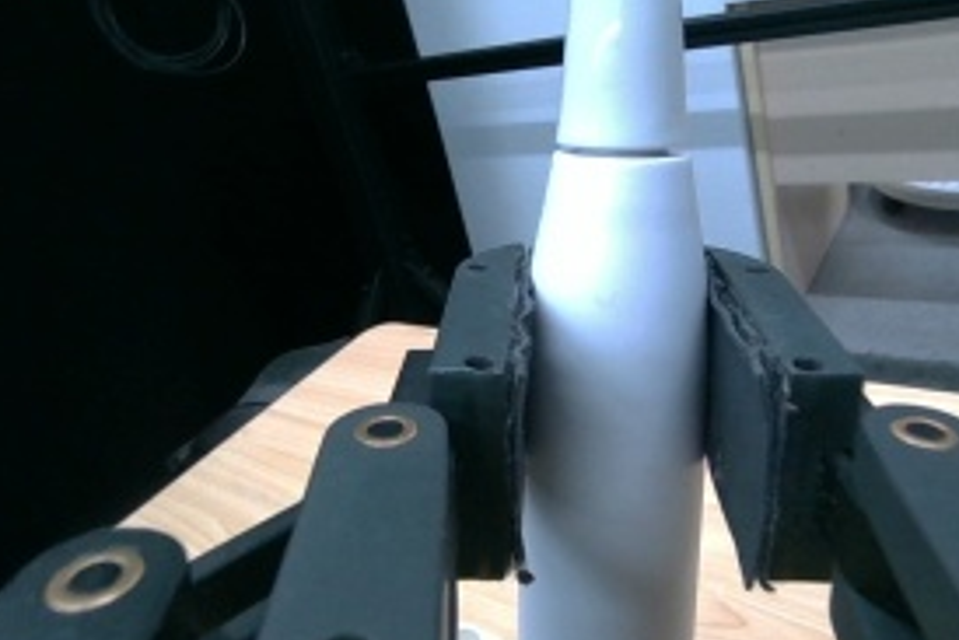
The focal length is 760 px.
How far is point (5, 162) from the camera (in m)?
1.10
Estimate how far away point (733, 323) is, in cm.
9.0
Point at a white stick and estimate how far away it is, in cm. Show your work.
Pixel: (614, 498)
Endpoints: (533, 259), (701, 266)
Size in pixels = √((701 - 533)² + (266 - 259)²) = 168 px
True size ≈ 2.1 cm
Distance from the camera = focal length · true size / size in pixels = 760 · 2.1 / 168 = 9.5 cm
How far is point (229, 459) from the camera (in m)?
0.56
